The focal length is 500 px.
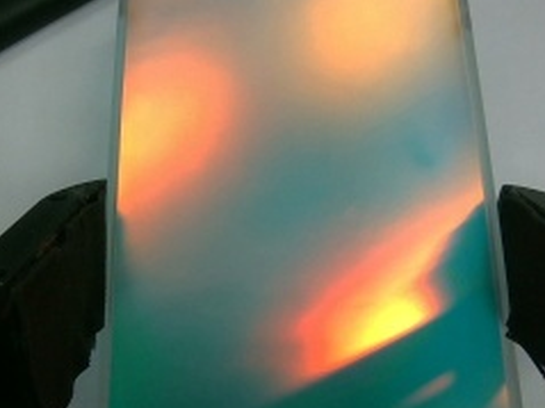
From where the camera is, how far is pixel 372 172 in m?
0.085

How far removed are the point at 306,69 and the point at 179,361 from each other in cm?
5.4

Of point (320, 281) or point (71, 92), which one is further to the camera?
point (71, 92)

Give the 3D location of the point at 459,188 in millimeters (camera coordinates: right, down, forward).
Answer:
(32, -3, 85)

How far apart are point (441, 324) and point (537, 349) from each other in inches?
0.58

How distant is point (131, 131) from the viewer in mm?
84

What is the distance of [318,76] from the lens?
3.46 inches

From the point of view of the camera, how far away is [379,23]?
9.2 cm

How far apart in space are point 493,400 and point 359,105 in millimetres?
53

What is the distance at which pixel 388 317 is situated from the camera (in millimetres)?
80

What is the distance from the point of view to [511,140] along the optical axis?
0.451 ft

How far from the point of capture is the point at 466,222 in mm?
84

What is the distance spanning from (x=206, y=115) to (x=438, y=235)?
0.144 feet

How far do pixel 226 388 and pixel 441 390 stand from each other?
0.034 m

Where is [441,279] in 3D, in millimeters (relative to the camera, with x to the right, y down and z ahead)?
(27, 12, 81)

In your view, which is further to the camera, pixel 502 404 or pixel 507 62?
pixel 507 62

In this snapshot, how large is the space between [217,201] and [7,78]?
0.300ft

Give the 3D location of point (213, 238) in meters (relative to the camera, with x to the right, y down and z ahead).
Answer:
(-0.010, 0.006, 0.081)

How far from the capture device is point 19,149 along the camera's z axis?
0.129 m

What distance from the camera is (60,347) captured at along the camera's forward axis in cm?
6.9
